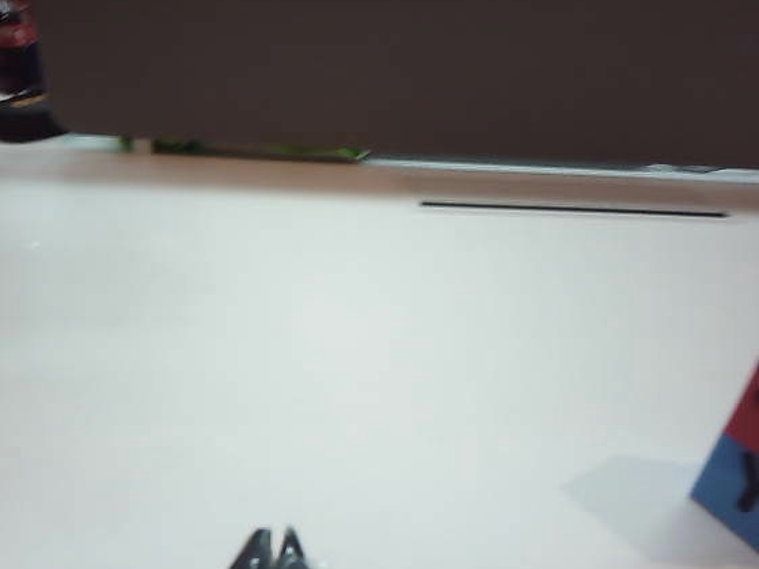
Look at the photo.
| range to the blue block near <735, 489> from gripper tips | 0.299 m |
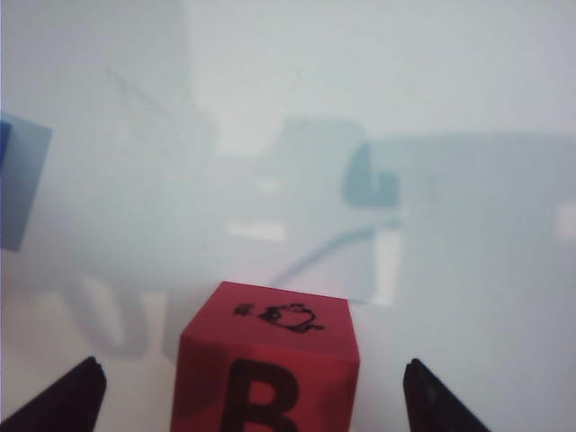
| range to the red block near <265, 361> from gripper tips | 0.011 m |
